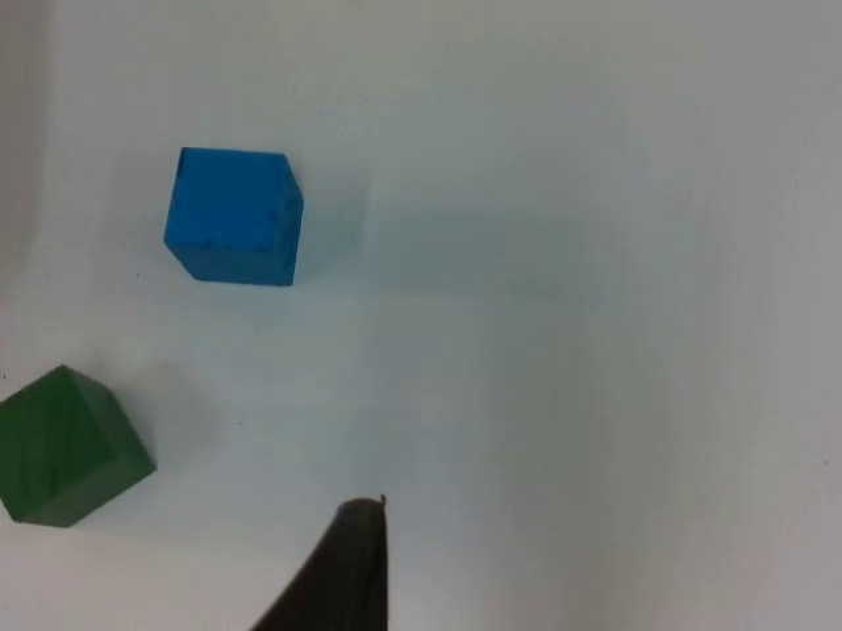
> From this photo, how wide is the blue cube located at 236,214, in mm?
Something like 65 mm.
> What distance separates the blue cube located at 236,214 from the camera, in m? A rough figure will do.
The blue cube located at 236,214 sits about 0.37 m away.
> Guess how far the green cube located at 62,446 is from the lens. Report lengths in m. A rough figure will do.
Close to 0.34 m.
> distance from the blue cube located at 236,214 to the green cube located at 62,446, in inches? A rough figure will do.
Somewhere around 5 in.
